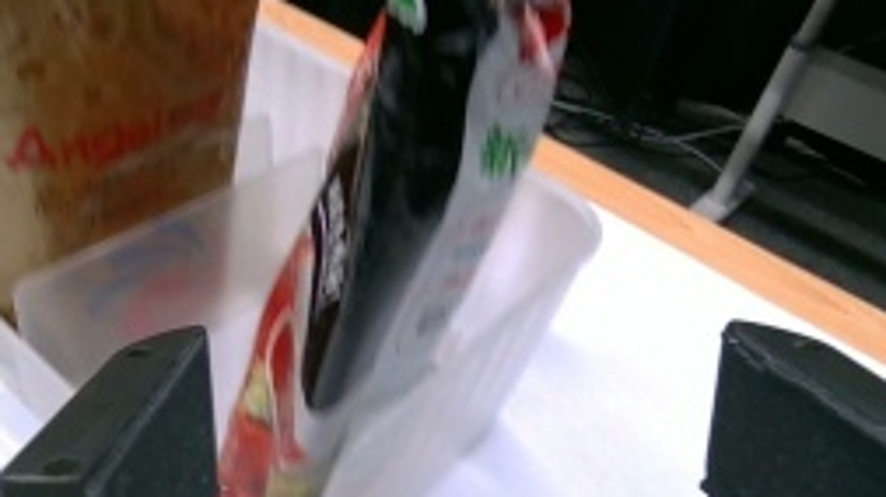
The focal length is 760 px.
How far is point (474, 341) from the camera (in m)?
0.180
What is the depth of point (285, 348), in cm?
15.6
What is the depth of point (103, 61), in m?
0.187
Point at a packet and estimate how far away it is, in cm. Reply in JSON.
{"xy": [457, 64], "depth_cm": 10.4}
